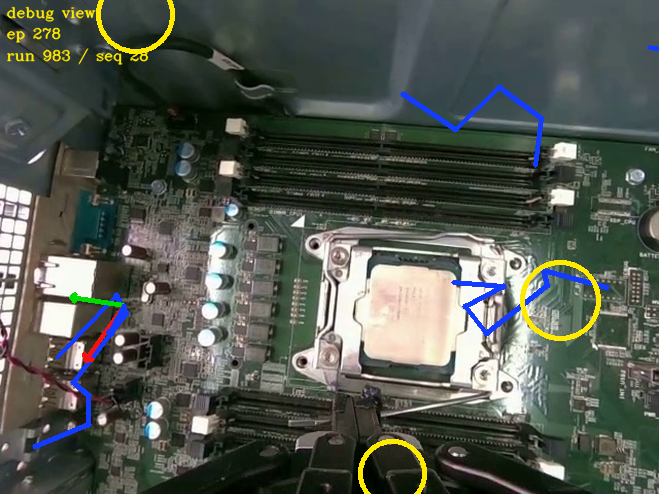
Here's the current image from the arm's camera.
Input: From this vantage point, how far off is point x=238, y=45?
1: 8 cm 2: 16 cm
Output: 2
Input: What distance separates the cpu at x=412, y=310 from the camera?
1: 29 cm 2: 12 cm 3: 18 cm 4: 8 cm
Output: 3
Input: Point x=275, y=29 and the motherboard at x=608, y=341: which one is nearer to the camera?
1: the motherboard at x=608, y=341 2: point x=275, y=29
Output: 2
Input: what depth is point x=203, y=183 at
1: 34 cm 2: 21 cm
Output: 2
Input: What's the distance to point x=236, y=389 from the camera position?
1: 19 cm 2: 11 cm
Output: 1
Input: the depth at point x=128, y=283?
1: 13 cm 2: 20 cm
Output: 2
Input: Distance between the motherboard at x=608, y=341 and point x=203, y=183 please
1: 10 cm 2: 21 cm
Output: 2
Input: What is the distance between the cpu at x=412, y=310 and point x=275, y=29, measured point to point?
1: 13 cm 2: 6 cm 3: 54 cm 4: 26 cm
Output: 1
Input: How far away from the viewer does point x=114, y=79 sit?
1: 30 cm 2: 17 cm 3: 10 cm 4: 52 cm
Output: 2
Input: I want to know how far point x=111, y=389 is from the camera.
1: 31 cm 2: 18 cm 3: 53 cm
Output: 2
